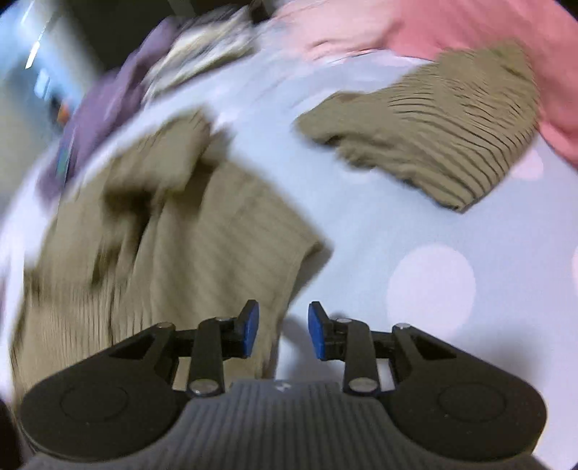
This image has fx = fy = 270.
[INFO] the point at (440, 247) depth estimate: 164mm
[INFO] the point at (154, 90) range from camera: 582mm
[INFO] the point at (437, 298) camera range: 148mm
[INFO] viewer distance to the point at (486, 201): 169mm
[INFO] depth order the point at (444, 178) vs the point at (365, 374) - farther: the point at (444, 178)
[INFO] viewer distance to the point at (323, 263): 186mm
